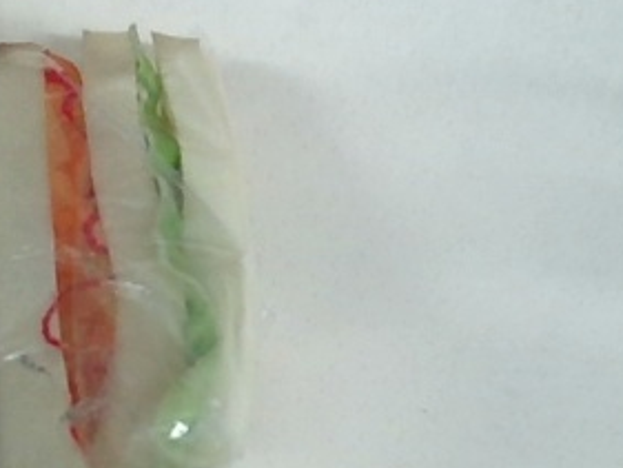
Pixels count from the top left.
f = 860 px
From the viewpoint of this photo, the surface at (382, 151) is 25 centimeters away.
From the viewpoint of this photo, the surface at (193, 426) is 13 centimeters away.
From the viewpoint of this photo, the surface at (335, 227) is 25 centimeters away.
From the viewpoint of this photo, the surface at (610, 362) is 28 centimeters away.
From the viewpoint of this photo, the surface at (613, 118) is 26 centimeters away.
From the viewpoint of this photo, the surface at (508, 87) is 25 centimeters away.
